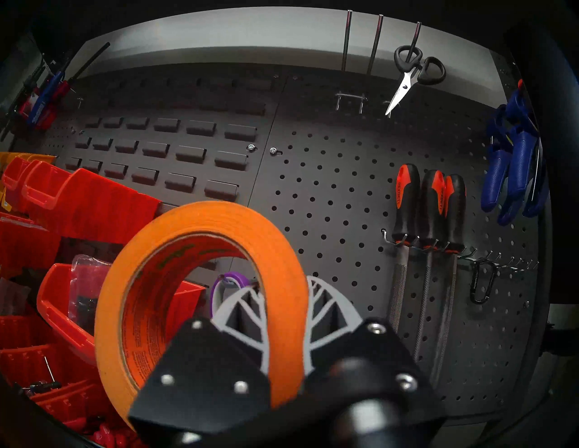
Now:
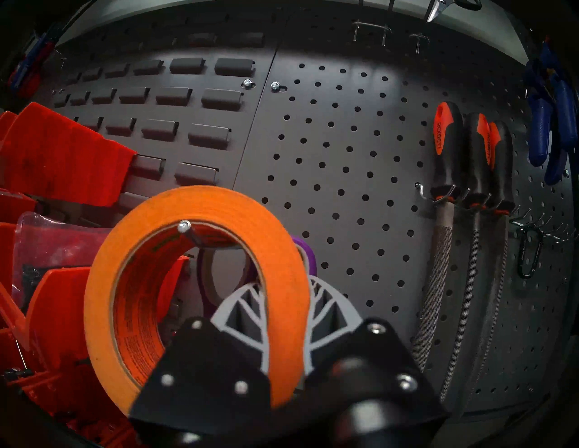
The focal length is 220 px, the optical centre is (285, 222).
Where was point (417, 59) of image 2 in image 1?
[388, 123]
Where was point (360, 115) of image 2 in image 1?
[338, 175]
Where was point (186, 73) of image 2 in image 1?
[200, 134]
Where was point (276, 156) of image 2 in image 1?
[274, 208]
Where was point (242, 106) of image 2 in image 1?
[247, 166]
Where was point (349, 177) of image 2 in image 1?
[329, 225]
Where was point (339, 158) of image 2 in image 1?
[322, 210]
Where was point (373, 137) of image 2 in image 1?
[348, 193]
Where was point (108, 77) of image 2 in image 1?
[129, 127]
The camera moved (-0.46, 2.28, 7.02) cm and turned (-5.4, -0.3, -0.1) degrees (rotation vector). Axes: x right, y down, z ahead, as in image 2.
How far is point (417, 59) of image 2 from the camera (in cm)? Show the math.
Same point in image 1: (388, 123)
Lens distortion: too large to triangulate
Depth by eye ≈ 23.7 cm
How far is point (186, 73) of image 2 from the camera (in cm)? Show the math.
Same point in image 1: (200, 134)
Lens distortion: too large to triangulate
Depth by eye ≈ 27.3 cm
